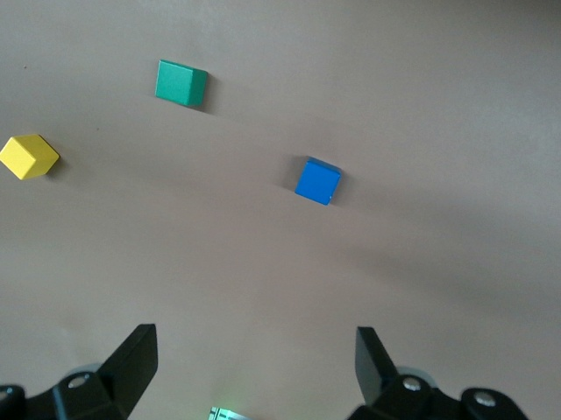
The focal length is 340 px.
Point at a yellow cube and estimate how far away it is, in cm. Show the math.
Pixel: (28, 157)
Opposite edges: (12, 171), (44, 139)
Size in the image = sqrt((44 - 12)^2 + (171 - 139)^2) = 45 px
Actual size: about 6.9 cm
Distance = focal length * actual size / size in the image = 340 * 6.9 / 45 = 52.1 cm
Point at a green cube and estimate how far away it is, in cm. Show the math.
Pixel: (181, 83)
Opposite edges: (157, 78), (204, 91)
Size in the image = sqrt((204 - 157)^2 + (91 - 78)^2) = 49 px
Actual size: about 6.6 cm
Distance = focal length * actual size / size in the image = 340 * 6.6 / 49 = 45.8 cm
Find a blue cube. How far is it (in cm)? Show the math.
Pixel: (316, 183)
Opposite edges: (301, 174), (337, 188)
Size in the image = sqrt((337 - 301)^2 + (188 - 174)^2) = 39 px
Actual size: about 5.3 cm
Distance = focal length * actual size / size in the image = 340 * 5.3 / 39 = 46.2 cm
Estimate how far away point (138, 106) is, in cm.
51.9
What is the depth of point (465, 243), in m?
0.512
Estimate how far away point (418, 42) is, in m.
0.438
